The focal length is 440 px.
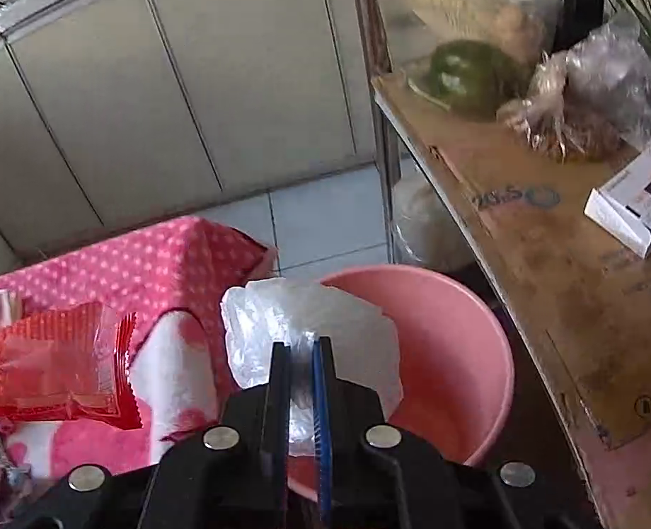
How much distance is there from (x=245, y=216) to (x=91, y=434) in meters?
0.968

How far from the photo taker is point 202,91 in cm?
99.9

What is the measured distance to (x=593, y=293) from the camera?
266mm

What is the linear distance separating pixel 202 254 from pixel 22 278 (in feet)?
0.795

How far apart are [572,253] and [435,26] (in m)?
0.319

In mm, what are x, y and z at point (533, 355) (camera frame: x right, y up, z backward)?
(140, -62, -266)

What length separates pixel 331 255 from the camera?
3.515ft

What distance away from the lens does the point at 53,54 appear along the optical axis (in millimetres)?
825

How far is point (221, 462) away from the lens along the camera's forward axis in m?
0.073

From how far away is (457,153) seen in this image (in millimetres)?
408

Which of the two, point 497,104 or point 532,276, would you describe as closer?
point 532,276

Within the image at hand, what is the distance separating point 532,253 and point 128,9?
3.201ft

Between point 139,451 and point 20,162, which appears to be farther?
point 20,162

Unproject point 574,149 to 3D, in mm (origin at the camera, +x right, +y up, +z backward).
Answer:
(234, 103, -348)

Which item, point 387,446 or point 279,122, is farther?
point 279,122

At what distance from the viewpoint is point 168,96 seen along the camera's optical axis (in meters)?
0.989

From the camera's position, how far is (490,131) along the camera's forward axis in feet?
1.378

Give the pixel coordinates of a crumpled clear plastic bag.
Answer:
[305, 333]
